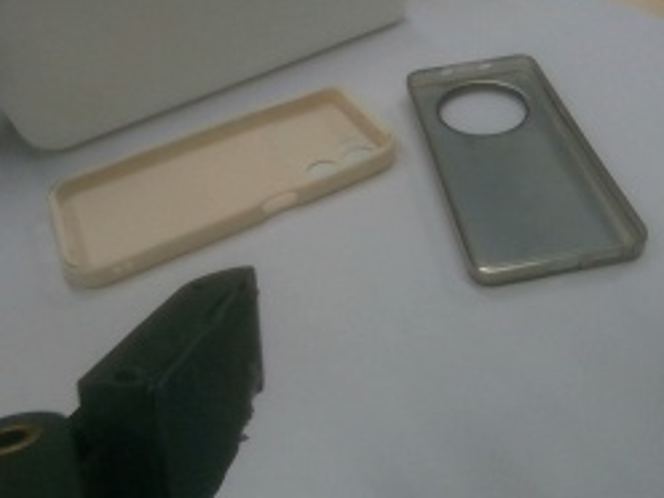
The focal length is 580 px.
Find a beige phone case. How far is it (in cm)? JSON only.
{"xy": [148, 207], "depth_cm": 29.1}
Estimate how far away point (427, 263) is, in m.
0.255
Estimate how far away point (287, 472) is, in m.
0.192
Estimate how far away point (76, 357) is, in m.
0.231
